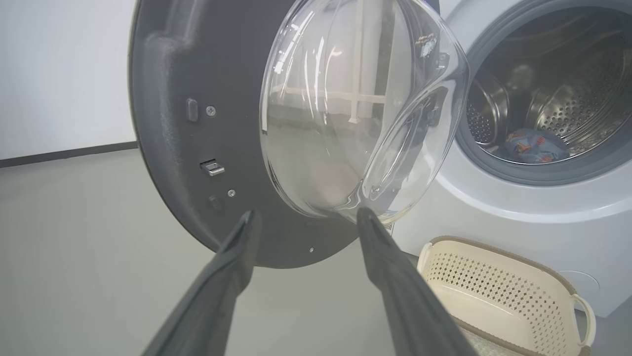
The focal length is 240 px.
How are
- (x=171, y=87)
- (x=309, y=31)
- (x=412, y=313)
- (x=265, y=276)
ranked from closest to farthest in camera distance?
(x=412, y=313) → (x=171, y=87) → (x=309, y=31) → (x=265, y=276)

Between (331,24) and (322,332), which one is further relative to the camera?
(322,332)

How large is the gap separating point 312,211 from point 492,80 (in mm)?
720

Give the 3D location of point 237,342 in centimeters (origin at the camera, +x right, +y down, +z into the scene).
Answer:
(-16.5, 36.2, 50.6)

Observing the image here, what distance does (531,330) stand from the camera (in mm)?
491

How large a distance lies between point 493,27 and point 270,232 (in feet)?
1.589

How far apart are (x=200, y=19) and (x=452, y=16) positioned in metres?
0.436

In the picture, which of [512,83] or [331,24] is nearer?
[331,24]

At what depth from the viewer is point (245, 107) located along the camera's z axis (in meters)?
0.203

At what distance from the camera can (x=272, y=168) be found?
0.813 ft

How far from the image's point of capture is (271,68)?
206 millimetres

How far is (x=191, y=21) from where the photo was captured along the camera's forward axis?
15.7 cm

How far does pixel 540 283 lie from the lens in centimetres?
49.1

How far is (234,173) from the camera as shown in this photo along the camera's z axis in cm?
21.8

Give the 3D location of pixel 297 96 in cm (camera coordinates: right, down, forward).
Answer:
(-1.6, -7.0, 22.0)

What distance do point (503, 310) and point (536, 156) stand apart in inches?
14.37

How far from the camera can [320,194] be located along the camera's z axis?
27.8cm

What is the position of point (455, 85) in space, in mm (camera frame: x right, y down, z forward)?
(172, -107, 290)

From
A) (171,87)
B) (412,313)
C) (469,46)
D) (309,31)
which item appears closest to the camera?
(412,313)

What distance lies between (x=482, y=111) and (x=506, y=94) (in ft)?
0.260

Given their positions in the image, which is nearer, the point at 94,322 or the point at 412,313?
the point at 412,313

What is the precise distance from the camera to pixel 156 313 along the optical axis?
1.843 ft

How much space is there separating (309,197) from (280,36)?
0.545 feet
